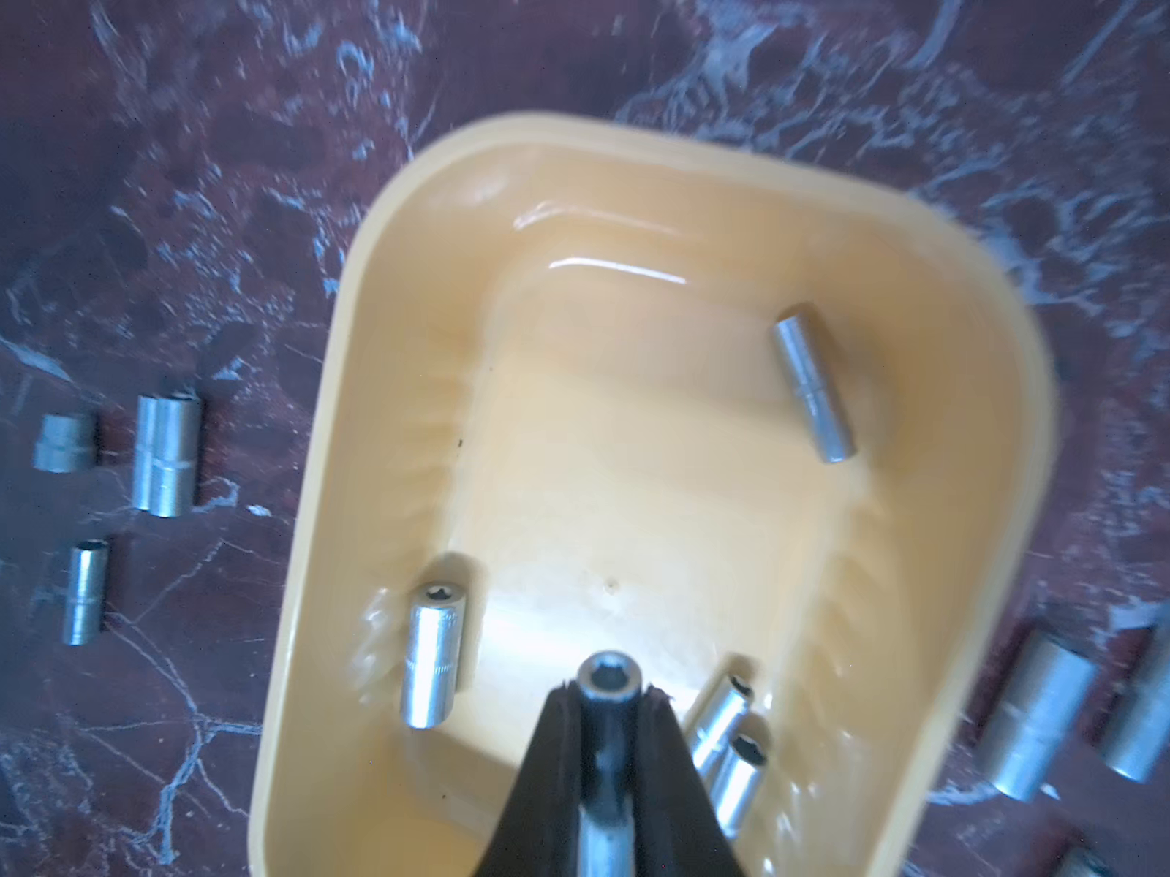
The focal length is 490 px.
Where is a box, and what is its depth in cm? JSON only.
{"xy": [338, 381], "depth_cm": 12.9}
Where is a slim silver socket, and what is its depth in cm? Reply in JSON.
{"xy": [608, 674], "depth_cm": 8.7}
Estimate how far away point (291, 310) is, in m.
0.202
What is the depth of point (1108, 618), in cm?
16.0
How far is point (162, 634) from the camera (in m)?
0.231
